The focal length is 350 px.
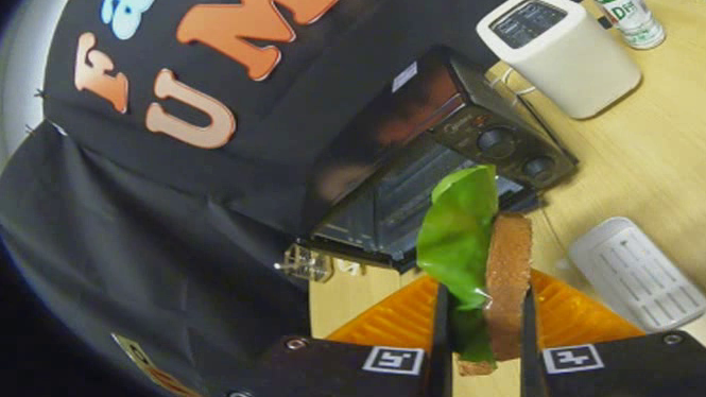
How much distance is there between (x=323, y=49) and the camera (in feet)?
2.296

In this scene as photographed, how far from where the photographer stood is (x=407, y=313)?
111 millimetres

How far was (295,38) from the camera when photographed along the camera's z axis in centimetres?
68.0

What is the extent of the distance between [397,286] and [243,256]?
2.438 ft

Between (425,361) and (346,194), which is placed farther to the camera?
(346,194)

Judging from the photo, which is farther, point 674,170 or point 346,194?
point 346,194

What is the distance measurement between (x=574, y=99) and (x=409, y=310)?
36.6cm

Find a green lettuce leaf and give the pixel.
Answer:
(458, 236)

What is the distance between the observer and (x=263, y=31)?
67.2 centimetres

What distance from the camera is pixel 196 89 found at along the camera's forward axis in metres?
0.815

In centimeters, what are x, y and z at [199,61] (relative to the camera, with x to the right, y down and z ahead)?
(-42.1, -35.3, 75.2)

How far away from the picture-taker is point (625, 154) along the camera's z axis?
292mm

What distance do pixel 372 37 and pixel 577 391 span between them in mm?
750

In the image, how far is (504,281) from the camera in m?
0.110

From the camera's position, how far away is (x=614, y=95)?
0.313 m

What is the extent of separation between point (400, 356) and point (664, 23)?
58.1 cm

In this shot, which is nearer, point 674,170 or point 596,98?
point 674,170

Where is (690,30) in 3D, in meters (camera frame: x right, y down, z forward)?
(0.431, -0.259, 0.243)

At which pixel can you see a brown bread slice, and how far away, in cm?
(508, 266), 11.2 cm
